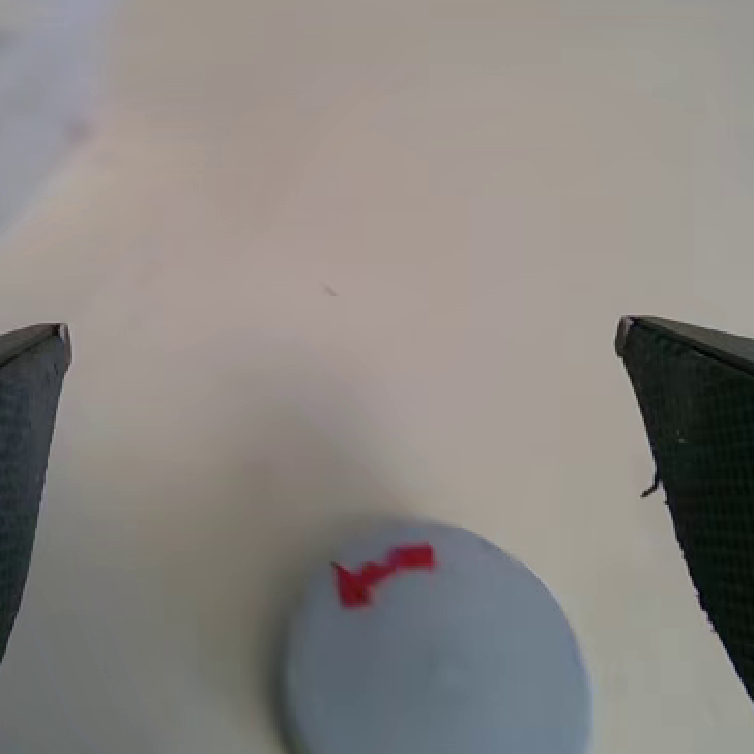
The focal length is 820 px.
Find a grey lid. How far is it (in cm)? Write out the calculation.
Position in the image: (431, 659)
Opposite edges: (284, 658), (581, 658)
Span in pixels = 581 − 284 = 297 px
Physical span ≈ 4.9 cm
Depth = focal length × physical span / span in pixels = 820 × 4.9 / 297 = 13.5 cm
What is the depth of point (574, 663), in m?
0.133
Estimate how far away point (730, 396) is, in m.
0.080
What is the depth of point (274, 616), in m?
0.141
